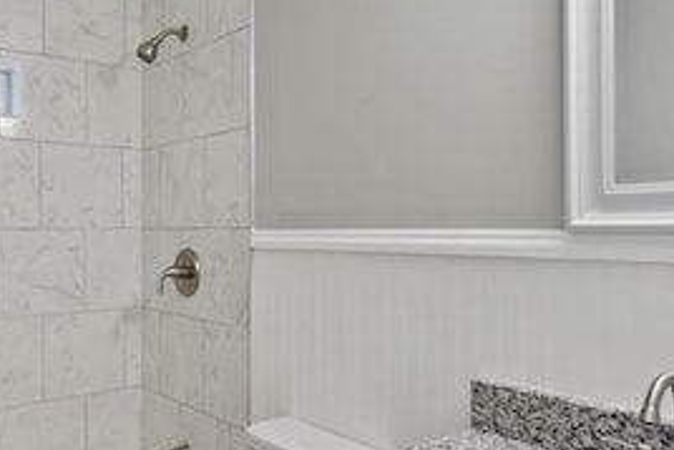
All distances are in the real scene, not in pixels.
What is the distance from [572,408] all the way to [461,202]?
0.47 m

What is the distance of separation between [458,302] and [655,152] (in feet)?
1.58

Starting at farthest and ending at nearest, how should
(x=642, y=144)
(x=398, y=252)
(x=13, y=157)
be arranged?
1. (x=13, y=157)
2. (x=398, y=252)
3. (x=642, y=144)

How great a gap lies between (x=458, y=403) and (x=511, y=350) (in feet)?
0.60

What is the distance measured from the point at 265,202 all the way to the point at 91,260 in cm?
85

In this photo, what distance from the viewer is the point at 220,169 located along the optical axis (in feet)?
7.00

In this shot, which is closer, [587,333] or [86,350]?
[587,333]

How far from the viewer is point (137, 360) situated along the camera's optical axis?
8.19 ft

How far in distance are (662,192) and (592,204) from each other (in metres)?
0.12

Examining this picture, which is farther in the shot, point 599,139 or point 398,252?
point 398,252

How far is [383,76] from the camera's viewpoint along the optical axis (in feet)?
5.29

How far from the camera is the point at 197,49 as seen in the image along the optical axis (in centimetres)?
223

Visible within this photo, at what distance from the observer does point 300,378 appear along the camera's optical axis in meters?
1.80

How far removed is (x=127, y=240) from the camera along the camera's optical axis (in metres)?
2.47

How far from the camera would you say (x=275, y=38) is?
6.29 ft

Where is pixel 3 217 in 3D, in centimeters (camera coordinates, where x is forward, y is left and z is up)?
(216, 117, 3)

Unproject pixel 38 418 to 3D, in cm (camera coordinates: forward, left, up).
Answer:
(223, 108, -69)

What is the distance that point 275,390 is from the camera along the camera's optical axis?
189cm

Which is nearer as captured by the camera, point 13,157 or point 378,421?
point 378,421

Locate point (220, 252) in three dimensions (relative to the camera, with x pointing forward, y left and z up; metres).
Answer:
(2.12, 0.40, -0.09)

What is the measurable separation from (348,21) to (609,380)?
1.05m

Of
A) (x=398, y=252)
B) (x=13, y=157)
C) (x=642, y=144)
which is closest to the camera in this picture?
(x=642, y=144)

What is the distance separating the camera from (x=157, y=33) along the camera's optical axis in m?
2.43
